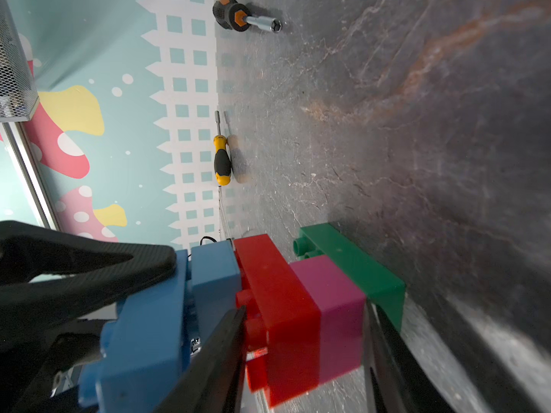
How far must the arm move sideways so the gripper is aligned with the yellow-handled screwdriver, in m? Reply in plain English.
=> The lateral shift required before the jaws line up with the yellow-handled screwdriver is 0.156 m left.
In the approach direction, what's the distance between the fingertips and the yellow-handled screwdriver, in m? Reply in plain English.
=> For the fingertips to be even with the yellow-handled screwdriver, the arm must advance 0.401 m.
